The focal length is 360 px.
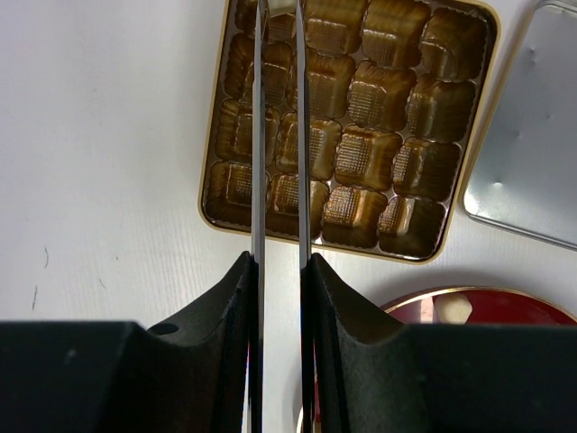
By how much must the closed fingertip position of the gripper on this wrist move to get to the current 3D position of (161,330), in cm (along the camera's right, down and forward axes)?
(-2.2, 0.4, -7.8)

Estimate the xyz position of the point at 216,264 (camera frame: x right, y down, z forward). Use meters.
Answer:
(-0.065, 0.041, 0.317)

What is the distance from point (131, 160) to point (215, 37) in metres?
0.122

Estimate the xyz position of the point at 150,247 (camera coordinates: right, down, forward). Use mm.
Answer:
(-123, 26, 313)

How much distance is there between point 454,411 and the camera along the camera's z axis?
3.0 cm

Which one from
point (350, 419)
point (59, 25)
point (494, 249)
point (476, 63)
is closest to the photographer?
point (350, 419)

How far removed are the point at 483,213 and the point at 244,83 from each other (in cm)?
23.0

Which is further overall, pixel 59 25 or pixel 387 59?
pixel 59 25

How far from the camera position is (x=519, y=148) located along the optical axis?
29.9 cm

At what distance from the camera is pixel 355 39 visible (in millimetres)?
243

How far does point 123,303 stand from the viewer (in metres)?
0.323

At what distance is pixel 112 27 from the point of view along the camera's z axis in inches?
10.96

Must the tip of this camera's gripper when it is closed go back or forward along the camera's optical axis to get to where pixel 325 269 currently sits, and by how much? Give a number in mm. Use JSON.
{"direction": "back", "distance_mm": 28}

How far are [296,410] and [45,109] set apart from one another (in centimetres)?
35.2

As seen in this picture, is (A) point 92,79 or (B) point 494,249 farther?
(B) point 494,249

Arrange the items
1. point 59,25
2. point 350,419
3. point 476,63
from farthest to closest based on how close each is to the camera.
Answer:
point 59,25, point 476,63, point 350,419

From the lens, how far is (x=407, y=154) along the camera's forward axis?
0.952 feet

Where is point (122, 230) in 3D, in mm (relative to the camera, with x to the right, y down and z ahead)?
(-147, 11, 310)

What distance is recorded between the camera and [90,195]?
0.303 m

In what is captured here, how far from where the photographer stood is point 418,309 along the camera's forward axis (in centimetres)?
31.7

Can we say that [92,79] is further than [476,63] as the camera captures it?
Yes

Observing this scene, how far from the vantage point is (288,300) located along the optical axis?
324 millimetres

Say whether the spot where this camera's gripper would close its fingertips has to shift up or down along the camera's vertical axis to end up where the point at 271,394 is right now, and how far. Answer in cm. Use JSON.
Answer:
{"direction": "down", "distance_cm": 15.3}

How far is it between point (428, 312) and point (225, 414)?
28.4 cm

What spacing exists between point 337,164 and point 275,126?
2.25 inches

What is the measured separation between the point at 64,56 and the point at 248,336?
11.53 inches

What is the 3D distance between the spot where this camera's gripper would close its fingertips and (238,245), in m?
0.169
